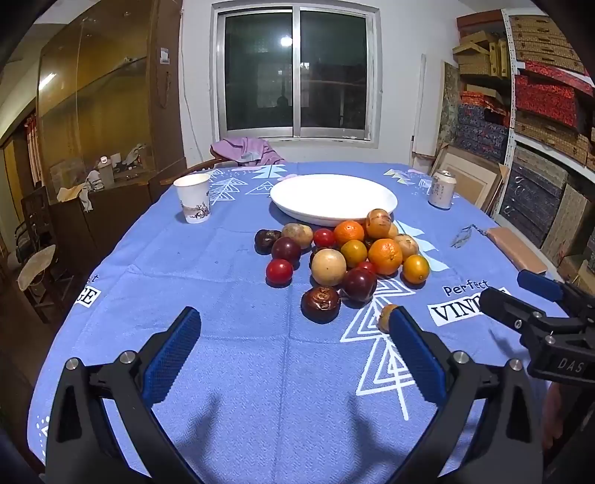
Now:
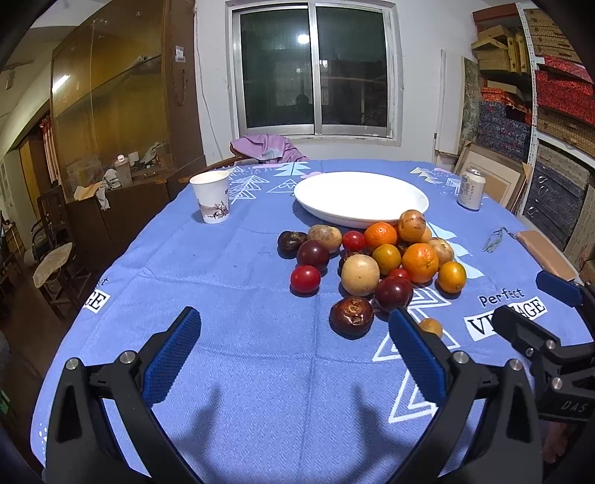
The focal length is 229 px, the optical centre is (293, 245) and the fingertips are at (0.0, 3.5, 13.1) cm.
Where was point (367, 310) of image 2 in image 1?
[334, 297]
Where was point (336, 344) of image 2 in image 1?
[307, 327]
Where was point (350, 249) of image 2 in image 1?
[320, 245]
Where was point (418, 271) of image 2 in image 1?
[382, 263]
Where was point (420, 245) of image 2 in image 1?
[384, 241]
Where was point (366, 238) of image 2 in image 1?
[335, 235]
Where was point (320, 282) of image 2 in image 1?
[292, 274]
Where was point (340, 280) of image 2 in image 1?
[311, 272]
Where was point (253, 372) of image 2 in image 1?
[235, 352]
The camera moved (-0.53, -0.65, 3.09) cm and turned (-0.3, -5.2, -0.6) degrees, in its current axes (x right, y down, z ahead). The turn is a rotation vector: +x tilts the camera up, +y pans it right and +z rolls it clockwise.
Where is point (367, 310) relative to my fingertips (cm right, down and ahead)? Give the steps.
Match in image 1: (334, 297)
Lens distortion: too large to triangulate
Depth ~ 20.2 cm
Right of the camera ~ 7.0 cm
Down from the camera ~ 6.1 cm
From the fingertips = (right, down, depth) - fingertips = (7.0, 6.1, 20.2) - (0.0, 3.5, 13.1) = (7.0, 2.6, 7.1) cm
Is that point where the fingertips would close? no
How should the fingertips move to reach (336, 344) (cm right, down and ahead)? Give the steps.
Match in image 1: (307, 327)
Lens distortion: too large to triangulate
Depth ~ 19.4 cm
Right of the camera ~ 3.9 cm
Down from the camera ~ 9.0 cm
From the fingertips = (right, down, depth) - fingertips = (3.9, 9.0, 19.4) - (0.0, 3.5, 13.1) = (3.9, 5.5, 6.3) cm
Is that point where the fingertips would close? no
